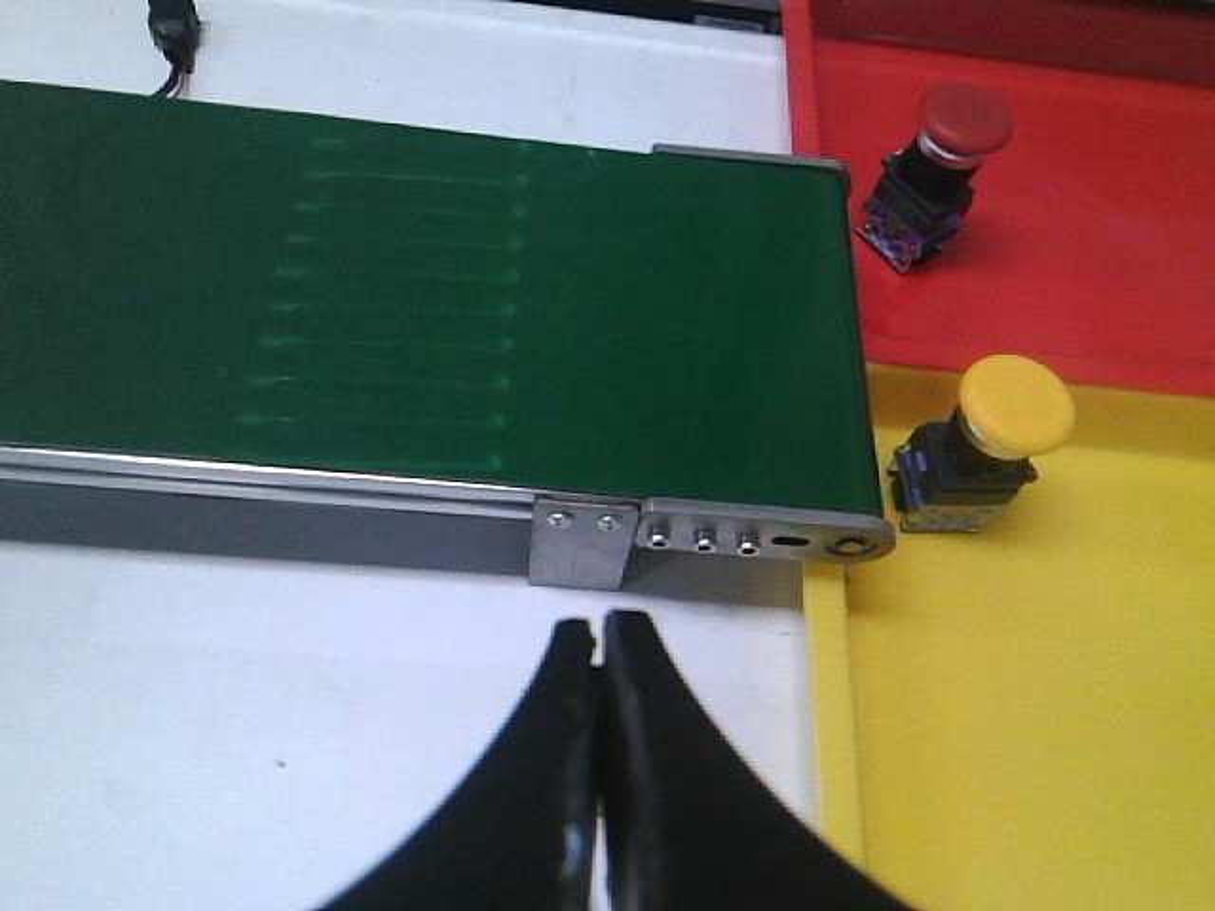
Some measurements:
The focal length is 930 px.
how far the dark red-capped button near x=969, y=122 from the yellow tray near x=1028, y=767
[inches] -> 9.5 inches.
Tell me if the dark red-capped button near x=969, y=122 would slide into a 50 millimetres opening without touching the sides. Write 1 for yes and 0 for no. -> 1
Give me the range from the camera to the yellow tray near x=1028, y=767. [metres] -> 0.322 metres.
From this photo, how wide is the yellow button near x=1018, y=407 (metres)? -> 0.037 metres.
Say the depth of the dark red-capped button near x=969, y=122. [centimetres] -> 37.2 centimetres.
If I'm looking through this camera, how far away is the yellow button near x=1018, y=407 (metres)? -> 0.305 metres.
